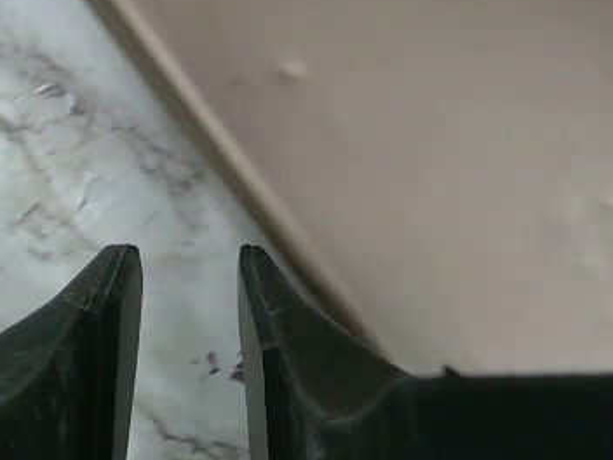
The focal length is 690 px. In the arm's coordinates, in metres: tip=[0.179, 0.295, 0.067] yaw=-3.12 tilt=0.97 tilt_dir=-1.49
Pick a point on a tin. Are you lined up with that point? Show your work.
Tin: at (488, 13)
Spot straight below the gripper: (213, 258)
Error right in the picture ≈ 0.062 m
Error up in the picture ≈ 0.048 m
Picture right, in the arm's axes = (cos(yaw), sin(yaw)) = (cos(-3.12), sin(-3.12)) = (-1.000, -0.022)
Picture up, in the arm's axes = (-sin(yaw), cos(yaw)) = (0.022, -1.000)
Move = error right × picture right + error up × picture up = 0.062 × (-1.000, -0.022) + 0.048 × (0.022, -1.000) = (-0.061, -0.049) m
New position = tip + move = (0.179, 0.295) + (-0.061, -0.049) = (0.118, 0.246) m
Distance to move = √((-0.061)² + (-0.049)²) = 0.078 m
Lined up (within 0.02 m)? 0.078 ≥ 0.02, so no
